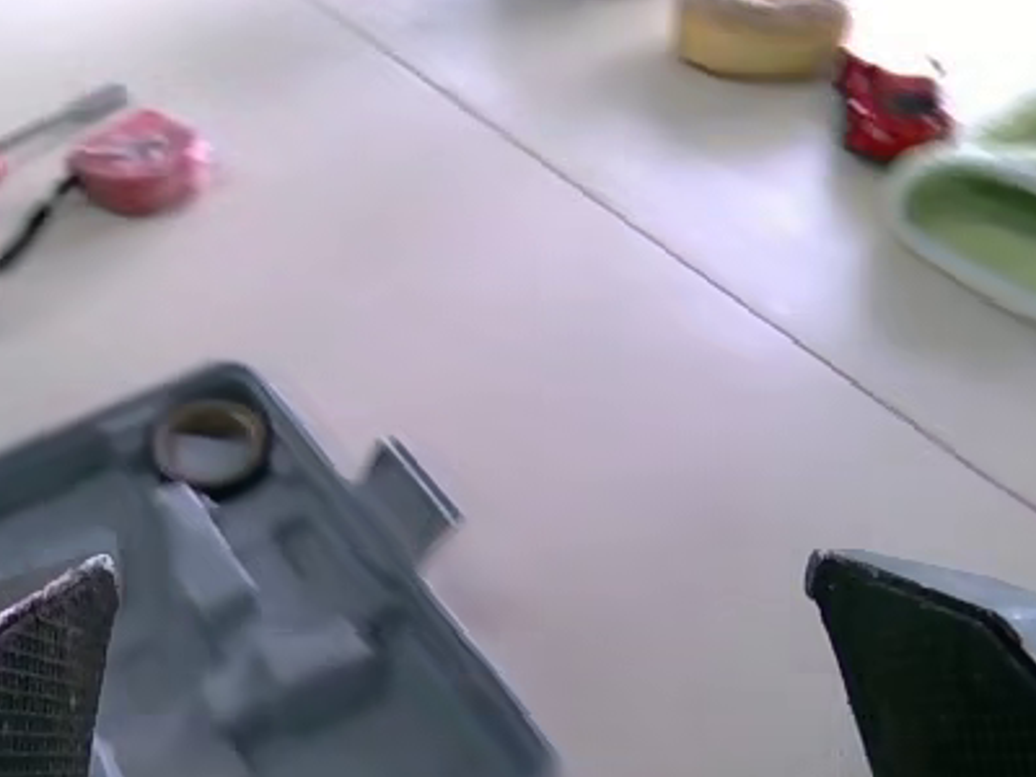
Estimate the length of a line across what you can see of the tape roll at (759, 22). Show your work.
Actual size ≈ 8.3 cm
Edge pixels: (677, 22), (848, 22)
Apparent size = 848 - 677 = 171 px
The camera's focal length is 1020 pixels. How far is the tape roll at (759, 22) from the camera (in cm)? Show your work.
Depth = focal length · actual size / apparent size = 1020 · 8.3 / 171 = 49.5 cm
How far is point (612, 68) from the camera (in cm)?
54.6
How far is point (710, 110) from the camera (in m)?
0.51
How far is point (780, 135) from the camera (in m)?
0.49
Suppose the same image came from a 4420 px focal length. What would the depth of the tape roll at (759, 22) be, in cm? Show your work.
Depth = focal length · actual size / apparent size = 4420 · 8.3 / 171 = 214.5 cm
